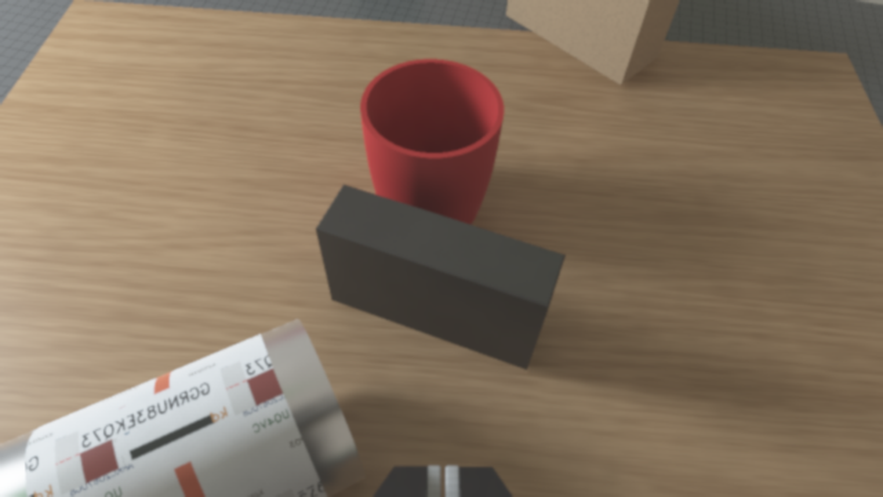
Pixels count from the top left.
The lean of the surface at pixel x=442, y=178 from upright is 1°.
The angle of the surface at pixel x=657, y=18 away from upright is 0°.
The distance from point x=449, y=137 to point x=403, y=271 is 108 mm.
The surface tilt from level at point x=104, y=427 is 20°.
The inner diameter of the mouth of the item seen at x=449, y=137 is 60 mm.
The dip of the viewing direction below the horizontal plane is 55°.
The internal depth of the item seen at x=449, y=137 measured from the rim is 61 mm.
